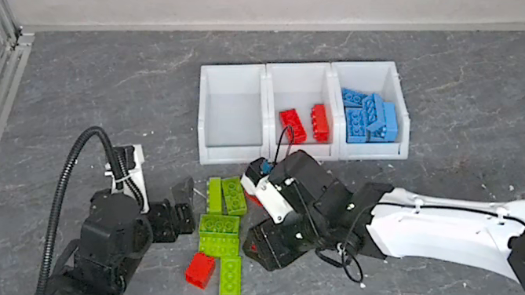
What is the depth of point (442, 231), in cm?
56.5
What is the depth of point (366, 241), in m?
0.651
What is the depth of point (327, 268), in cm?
90.2
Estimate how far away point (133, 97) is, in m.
1.123
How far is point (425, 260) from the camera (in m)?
0.911
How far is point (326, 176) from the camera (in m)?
0.716
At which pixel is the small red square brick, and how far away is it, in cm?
(200, 266), 88.9 cm
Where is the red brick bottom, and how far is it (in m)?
(295, 129), 1.049 m
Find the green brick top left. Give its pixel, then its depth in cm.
(214, 186), 95.6 cm
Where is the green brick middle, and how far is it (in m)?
(208, 224), 0.927 m
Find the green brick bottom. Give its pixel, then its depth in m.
(230, 270), 0.892 m
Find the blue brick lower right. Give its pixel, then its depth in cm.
(366, 117), 102.2 cm
